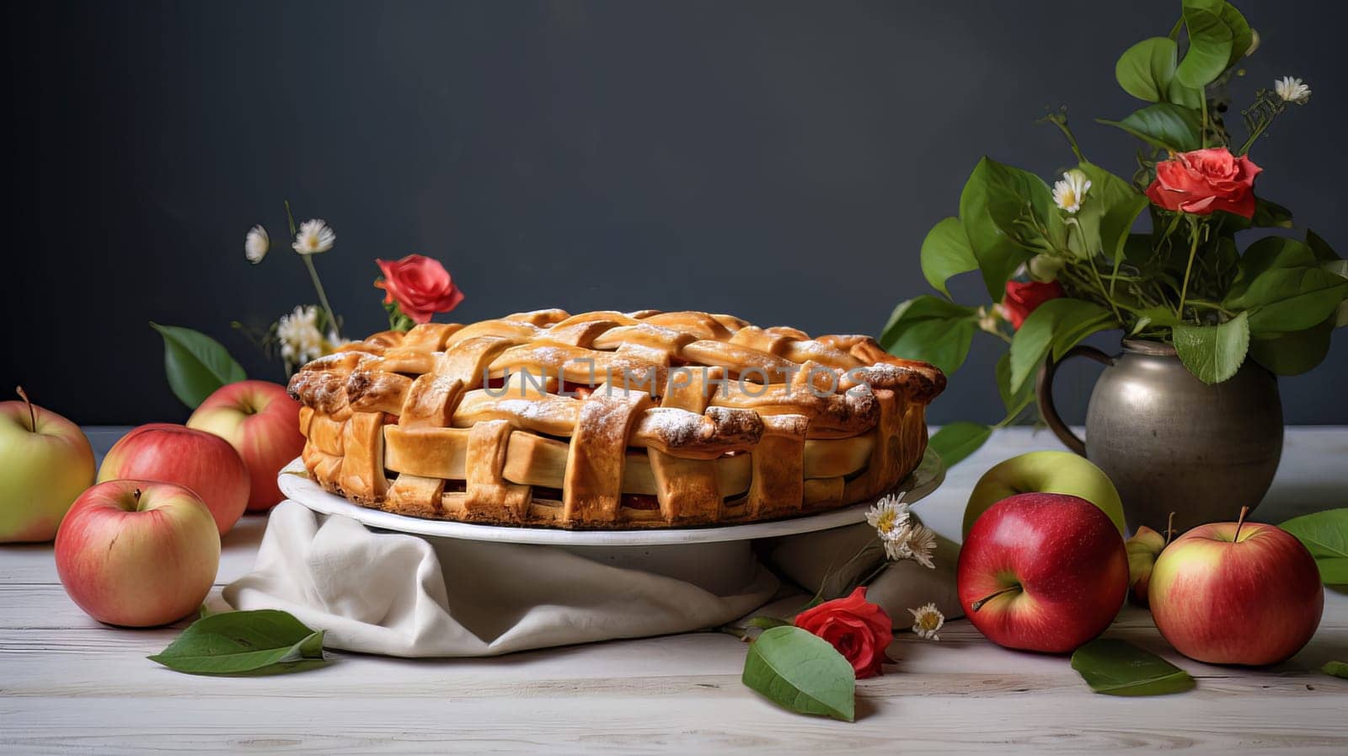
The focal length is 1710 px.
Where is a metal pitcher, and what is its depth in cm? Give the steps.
Location: (1176, 434)
Opposite edges: (1035, 386), (1275, 469)
Apparent size = sqrt((1275 - 1035)**2 + (469 - 386)**2) = 254 px
Physical size ~ 13.1 cm
Distance = focal length * physical size / apparent size = 1710 * 13.1 / 254 = 88.2 cm
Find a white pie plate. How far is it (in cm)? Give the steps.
Location: (595, 537)
Opposite edges: (293, 499), (940, 483)
Apparent size = sqrt((940 - 293)**2 + (499 - 483)**2) = 647 px
Physical size ~ 28.6 cm
Distance = focal length * physical size / apparent size = 1710 * 28.6 / 647 = 75.6 cm
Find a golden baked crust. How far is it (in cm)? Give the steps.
Location: (613, 418)
Opposite edges: (301, 423), (921, 418)
Apparent size = sqrt((921 - 301)**2 + (423 - 418)**2) = 620 px
Physical size ~ 27.9 cm
Distance = focal length * physical size / apparent size = 1710 * 27.9 / 620 = 77.0 cm
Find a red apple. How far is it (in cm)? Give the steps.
Location: (1042, 571)
Opposite edges: (959, 587), (1127, 558)
Apparent size = sqrt((1127 - 959)**2 + (587 - 558)**2) = 170 px
Physical size ~ 7.3 cm
Distance = focal length * physical size / apparent size = 1710 * 7.3 / 170 = 73.4 cm
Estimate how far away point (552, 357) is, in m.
0.789
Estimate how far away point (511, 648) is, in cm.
74.5
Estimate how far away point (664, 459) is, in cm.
74.1
